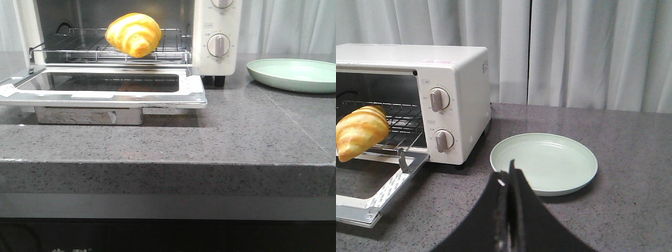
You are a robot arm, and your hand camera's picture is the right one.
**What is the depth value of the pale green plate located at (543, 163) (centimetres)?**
50.6

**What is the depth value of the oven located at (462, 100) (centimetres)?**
42.7

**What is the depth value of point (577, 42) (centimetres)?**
70.2

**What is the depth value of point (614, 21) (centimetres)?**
68.0

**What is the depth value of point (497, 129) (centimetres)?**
66.0

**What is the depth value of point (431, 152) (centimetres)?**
46.3

